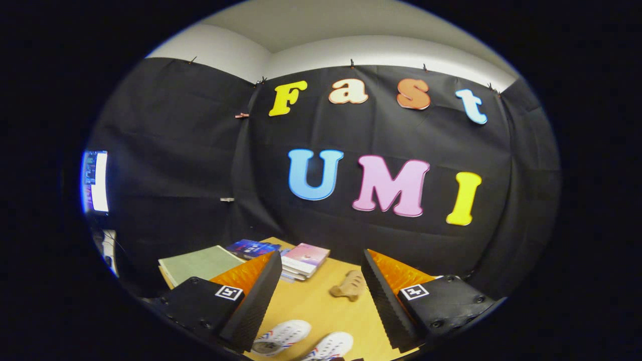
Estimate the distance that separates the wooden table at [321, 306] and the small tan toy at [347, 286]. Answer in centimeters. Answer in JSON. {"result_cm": 13.3}
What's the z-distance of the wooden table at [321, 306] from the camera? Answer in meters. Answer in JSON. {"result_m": 0.419}
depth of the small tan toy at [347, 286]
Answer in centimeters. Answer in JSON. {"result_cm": 49.1}
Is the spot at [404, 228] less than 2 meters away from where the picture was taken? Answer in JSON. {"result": true}
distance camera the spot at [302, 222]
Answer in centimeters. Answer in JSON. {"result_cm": 95.1}
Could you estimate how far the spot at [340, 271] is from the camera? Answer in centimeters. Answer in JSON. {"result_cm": 68.2}
